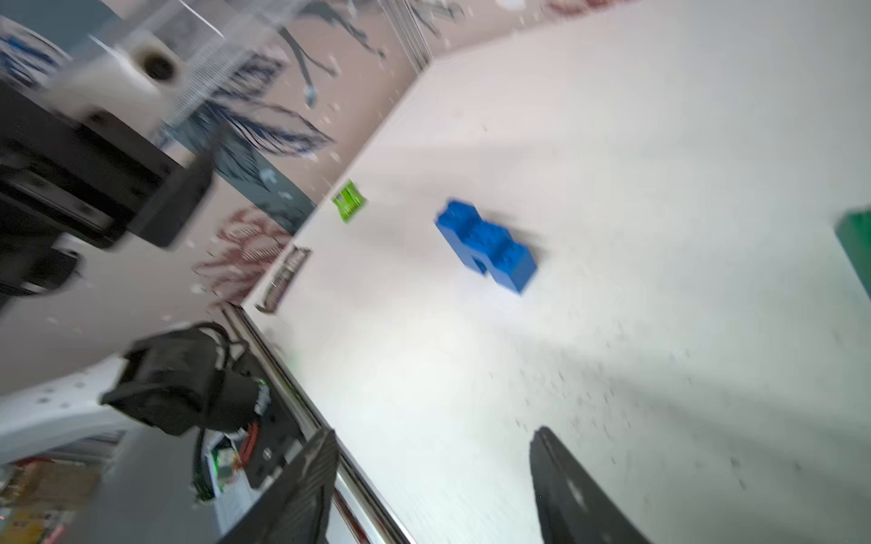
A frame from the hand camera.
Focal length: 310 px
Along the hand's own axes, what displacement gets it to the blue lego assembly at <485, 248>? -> 1.8 inches to the right / 0.8 inches down / 7.6 inches forward.
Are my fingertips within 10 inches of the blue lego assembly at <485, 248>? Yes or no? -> Yes.
